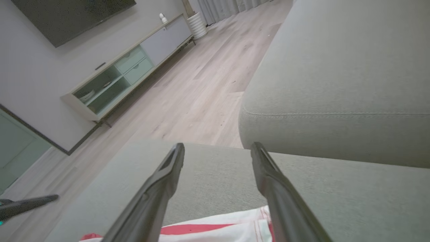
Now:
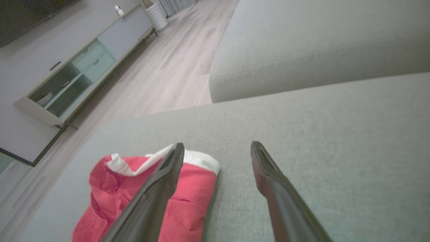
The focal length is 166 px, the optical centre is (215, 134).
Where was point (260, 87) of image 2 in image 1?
[295, 135]
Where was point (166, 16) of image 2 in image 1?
[206, 25]
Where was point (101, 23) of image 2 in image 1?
[145, 29]
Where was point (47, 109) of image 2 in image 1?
[88, 105]
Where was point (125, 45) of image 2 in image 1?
[164, 52]
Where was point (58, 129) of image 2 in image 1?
[95, 124]
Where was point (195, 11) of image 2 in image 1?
[234, 22]
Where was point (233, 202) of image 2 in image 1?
out of view
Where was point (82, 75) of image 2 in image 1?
[122, 77]
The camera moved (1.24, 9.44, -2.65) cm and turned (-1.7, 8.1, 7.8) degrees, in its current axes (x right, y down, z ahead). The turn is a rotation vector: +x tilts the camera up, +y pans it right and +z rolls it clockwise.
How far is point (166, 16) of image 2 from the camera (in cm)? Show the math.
Same point in image 1: (206, 25)
Lens distortion: small
Without the rotation = (206, 25) rotated by (1.7, -8.1, -7.8) degrees = (166, 19)
Parallax in y = 19 - 16 = 3 px, too small to triangulate
Estimated depth ~ 348.7 cm
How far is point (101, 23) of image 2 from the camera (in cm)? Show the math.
Same point in image 1: (145, 29)
Lens distortion: small
Without the rotation = (145, 29) rotated by (1.7, -8.1, -7.8) degrees = (98, 26)
Parallax in x = 98 - 101 = -3 px, too small to triangulate
Estimated depth ~ 227.5 cm
